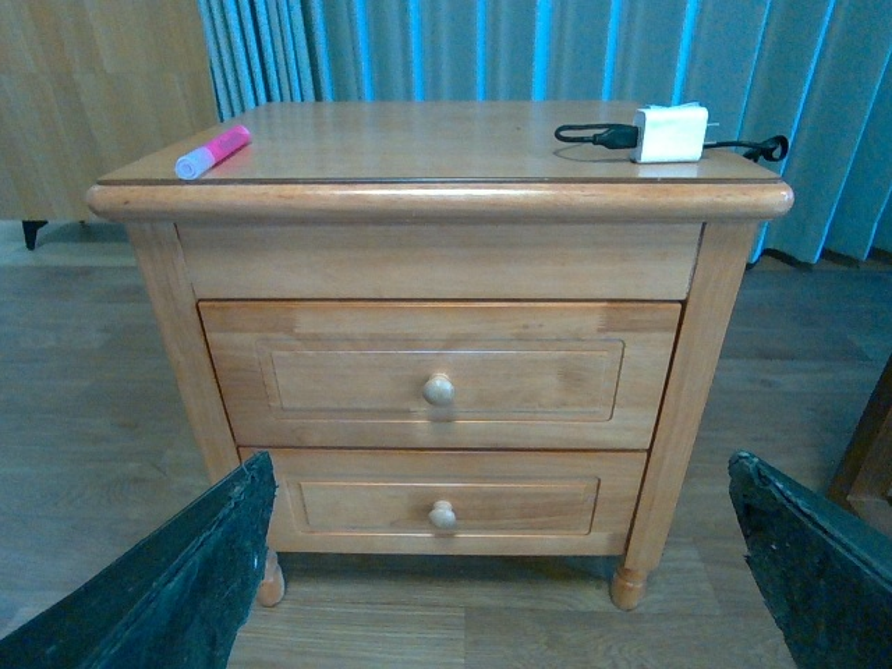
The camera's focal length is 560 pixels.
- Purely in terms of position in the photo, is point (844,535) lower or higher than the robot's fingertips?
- lower
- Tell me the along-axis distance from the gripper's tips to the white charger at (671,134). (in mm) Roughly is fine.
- 350 mm
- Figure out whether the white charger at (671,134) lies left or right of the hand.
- right
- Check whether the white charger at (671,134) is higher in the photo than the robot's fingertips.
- yes
